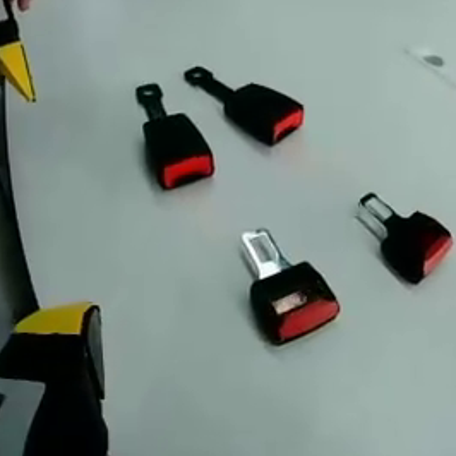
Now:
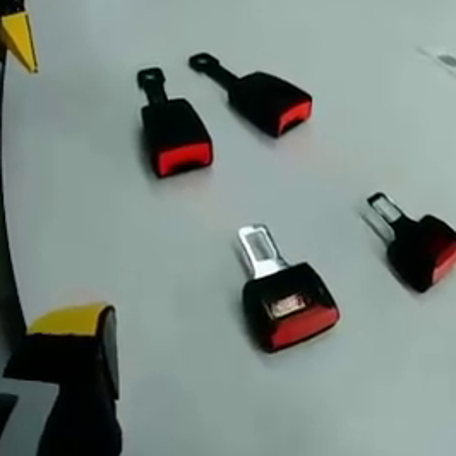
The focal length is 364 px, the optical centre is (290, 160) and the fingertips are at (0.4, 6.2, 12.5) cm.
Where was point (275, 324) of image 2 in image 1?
[281, 319]
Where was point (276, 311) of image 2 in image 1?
[282, 306]
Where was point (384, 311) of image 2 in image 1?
[380, 302]
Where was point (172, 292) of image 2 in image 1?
[183, 295]
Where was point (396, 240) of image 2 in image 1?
[389, 237]
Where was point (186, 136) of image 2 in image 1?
[187, 149]
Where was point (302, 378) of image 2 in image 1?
[306, 369]
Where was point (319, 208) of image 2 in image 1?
[316, 210]
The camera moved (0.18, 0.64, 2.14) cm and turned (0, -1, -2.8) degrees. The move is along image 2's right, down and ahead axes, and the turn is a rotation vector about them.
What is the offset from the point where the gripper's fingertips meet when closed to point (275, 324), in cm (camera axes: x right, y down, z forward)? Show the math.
Same point in image 1: (281, 319)
Lens distortion: too large to triangulate
Estimated depth ≈ 20.2 cm
Right of the camera ≈ -0.9 cm
Down from the camera ≈ 9.9 cm
From the fingertips = (right, down, depth) - fingertips = (-0.9, 9.9, 20.2) - (0.4, 6.2, 12.5) = (-1.3, 3.7, 7.7) cm
Between the fingers? no
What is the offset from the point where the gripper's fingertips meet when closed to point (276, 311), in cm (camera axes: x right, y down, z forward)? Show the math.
Same point in image 1: (282, 306)
Lens distortion: too large to triangulate
Estimated depth ≈ 20.8 cm
Right of the camera ≈ -0.8 cm
Down from the camera ≈ 9.2 cm
From the fingertips = (right, down, depth) - fingertips = (-0.8, 9.2, 20.8) - (0.4, 6.2, 12.5) = (-1.2, 3.0, 8.3) cm
Between the fingers? no
